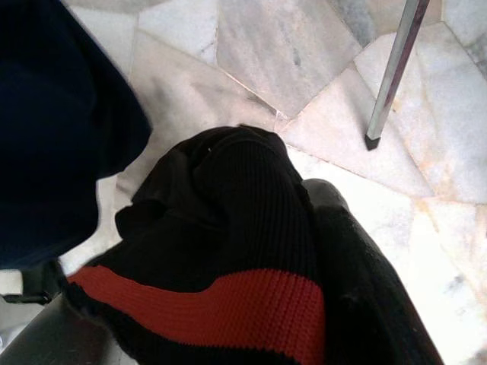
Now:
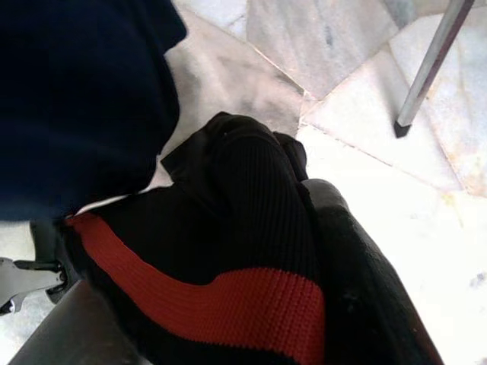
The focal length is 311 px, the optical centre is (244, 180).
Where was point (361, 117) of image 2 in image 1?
[332, 132]
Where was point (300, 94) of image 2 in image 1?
[273, 114]
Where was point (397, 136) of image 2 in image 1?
[368, 149]
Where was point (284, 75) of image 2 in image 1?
[256, 97]
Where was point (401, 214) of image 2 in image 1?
[378, 223]
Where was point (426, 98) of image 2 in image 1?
[393, 110]
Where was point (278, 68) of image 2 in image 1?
[250, 91]
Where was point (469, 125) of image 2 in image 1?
[436, 134]
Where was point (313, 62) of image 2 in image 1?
[283, 83]
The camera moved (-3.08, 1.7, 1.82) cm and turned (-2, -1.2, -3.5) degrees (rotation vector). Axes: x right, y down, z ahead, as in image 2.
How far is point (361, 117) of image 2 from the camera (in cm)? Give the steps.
Same point in image 1: (332, 132)
Lens distortion: small
Without the rotation = (332, 132) rotated by (2, 1.2, 3.5) degrees = (343, 126)
Parallax in x = 343 − 361 = -18 px
Pixels from centre = 343 − 244 = 99 px
Depth = (focal length × move right − pixels from centre × move ahead) / parallax = (311 × (-3.08) − 99 × 1.82) / (-18) = (-957.88 − 180.18) / (-18) = -1138.06 / (-18) = 63.2 cm
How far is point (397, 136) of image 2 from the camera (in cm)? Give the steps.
Same point in image 1: (368, 149)
Lens distortion: small
Without the rotation = (368, 149) rotated by (2, 1.2, 3.5) degrees = (378, 146)
Parallax in x = 378 − 397 = -19 px
Pixels from centre = 378 − 244 = 134 px
Depth = (focal length × move right − pixels from centre × move ahead) / parallax = (311 × (-3.08) − 134 × 1.82) / (-19) = (-957.88 − 243.88) / (-19) = -1201.76 / (-19) = 63.3 cm
